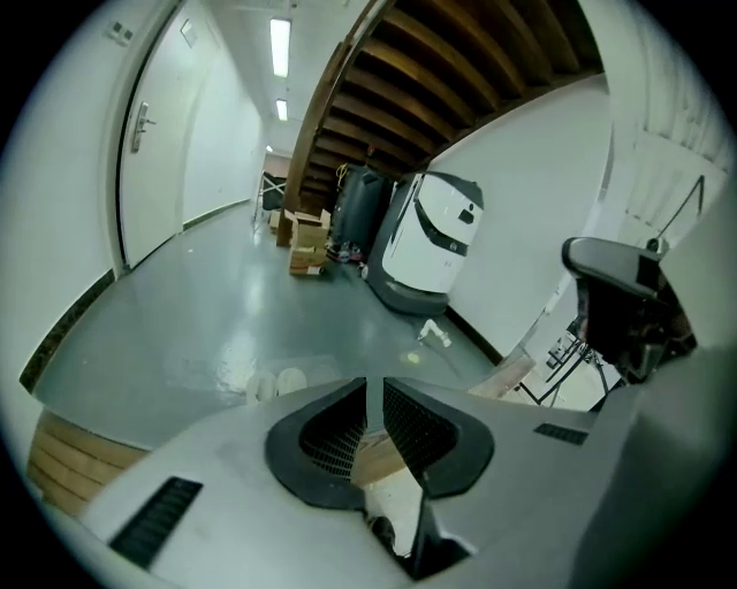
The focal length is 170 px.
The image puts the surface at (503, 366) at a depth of 46.3 inches.
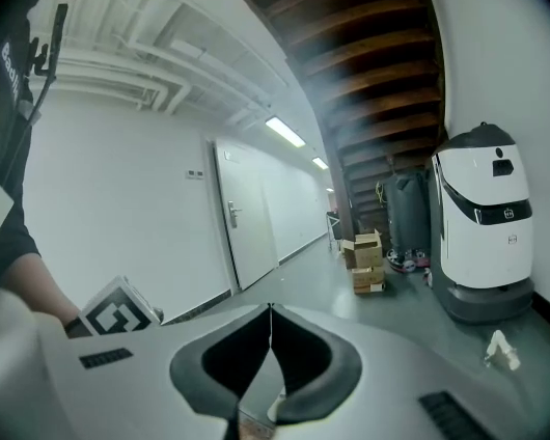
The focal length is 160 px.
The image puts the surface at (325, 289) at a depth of 58.7 inches.
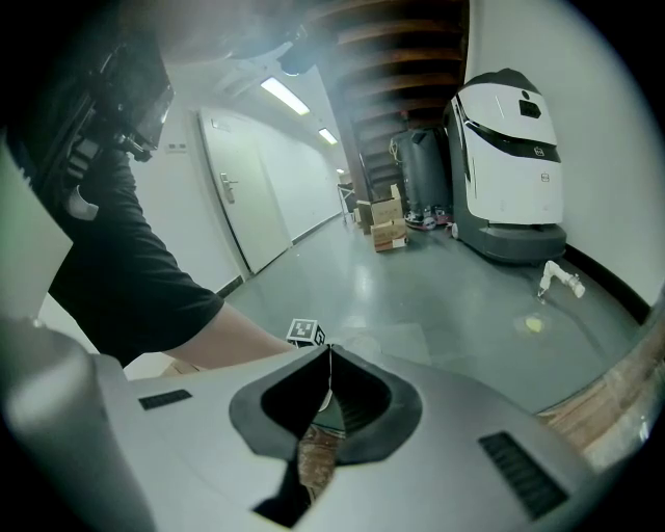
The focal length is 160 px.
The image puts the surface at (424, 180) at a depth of 50.3 inches.
